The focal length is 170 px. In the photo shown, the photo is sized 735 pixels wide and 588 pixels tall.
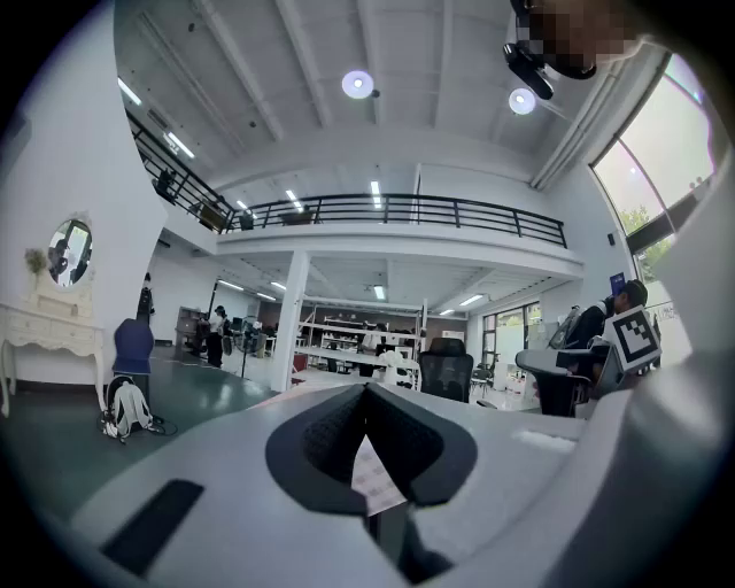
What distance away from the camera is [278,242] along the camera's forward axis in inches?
115.69

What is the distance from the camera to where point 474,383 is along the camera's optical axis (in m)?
4.00

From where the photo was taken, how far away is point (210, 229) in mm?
3269

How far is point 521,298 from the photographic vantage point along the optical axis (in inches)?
139.75

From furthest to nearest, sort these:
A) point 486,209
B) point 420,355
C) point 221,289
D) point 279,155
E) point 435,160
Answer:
1. point 221,289
2. point 279,155
3. point 435,160
4. point 486,209
5. point 420,355

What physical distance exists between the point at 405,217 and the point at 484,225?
4.675ft

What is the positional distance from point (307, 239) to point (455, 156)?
3.75 m

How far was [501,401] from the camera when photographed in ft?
9.85

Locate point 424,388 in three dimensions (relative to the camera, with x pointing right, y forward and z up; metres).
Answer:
(0.519, 1.378, -0.821)

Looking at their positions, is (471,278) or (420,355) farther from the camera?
(471,278)

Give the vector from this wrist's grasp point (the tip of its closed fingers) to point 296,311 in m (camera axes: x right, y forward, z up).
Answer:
(-1.101, 2.544, -0.204)

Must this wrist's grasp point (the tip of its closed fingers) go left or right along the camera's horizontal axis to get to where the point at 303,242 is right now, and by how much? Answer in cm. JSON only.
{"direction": "left", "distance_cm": 107.4}

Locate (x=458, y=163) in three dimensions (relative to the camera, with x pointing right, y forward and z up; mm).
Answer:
(2086, 3044, 2959)

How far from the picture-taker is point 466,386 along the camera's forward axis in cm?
130.2

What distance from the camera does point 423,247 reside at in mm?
2475

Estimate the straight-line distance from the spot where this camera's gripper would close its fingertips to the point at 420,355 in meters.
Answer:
1.58

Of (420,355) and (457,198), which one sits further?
(457,198)

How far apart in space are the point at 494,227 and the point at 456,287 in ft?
6.20

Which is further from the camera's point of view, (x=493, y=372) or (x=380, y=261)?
(x=493, y=372)

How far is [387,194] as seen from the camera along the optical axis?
300.9 centimetres

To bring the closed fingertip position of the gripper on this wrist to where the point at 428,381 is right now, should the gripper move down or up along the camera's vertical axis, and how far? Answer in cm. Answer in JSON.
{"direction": "down", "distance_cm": 71.4}

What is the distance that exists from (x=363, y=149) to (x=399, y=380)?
487.6 cm

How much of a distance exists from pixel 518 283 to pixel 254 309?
8.18 metres

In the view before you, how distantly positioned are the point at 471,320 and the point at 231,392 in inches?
256.67

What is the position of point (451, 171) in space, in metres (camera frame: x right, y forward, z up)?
(1.924, 3.140, 2.768)

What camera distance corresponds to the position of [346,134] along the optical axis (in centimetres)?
354.5

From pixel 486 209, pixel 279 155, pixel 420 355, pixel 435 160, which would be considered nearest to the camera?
pixel 420 355
